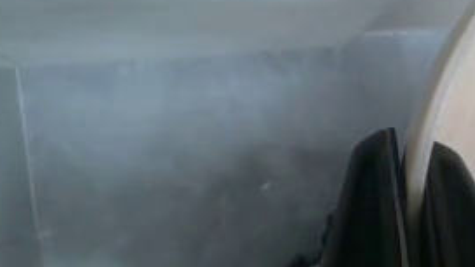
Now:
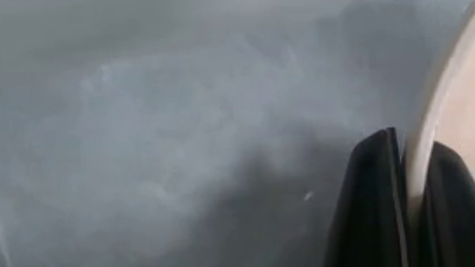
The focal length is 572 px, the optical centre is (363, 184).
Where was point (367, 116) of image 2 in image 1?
[351, 128]
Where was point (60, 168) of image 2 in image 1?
[89, 135]
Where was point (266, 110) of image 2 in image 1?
[267, 113]
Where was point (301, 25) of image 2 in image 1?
[306, 47]
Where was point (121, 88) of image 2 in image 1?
[150, 76]
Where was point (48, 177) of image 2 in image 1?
[78, 141]
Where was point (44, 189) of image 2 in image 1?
[73, 150]
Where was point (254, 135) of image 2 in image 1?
[254, 132]
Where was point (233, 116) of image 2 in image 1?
[239, 113]
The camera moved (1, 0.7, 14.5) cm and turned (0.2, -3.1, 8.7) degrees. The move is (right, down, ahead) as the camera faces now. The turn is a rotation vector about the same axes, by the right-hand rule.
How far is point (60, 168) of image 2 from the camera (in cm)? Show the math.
Match in image 1: (89, 135)
Lens distortion: small
With the camera's turn undone = (89, 135) rotated by (-0.2, 3.1, -8.7) degrees = (122, 177)
Shift in x = 122 − 60 = 62 px
Pixels from centre = 122 − 363 = -241 px
Depth = (focal length × move right − pixels from centre × move ahead) ÷ shift = (572 × 1 − (-241) × 14.5) ÷ 62 = (572 − (-3494.5)) ÷ 62 = 4066.5 ÷ 62 = 65.6 cm
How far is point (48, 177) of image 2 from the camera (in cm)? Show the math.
Match in image 1: (78, 141)
Lens distortion: small
With the camera's turn undone = (78, 141) rotated by (-0.2, 3.1, -8.7) degrees = (113, 184)
Shift in x = 113 − 48 = 65 px
Pixels from centre = 113 − 363 = -250 px
Depth = (focal length × move right − pixels from centre × move ahead) ÷ shift = (572 × 1 − (-250) × 14.5) ÷ 65 = (572 − (-3625)) ÷ 65 = 4197 ÷ 65 = 64.6 cm
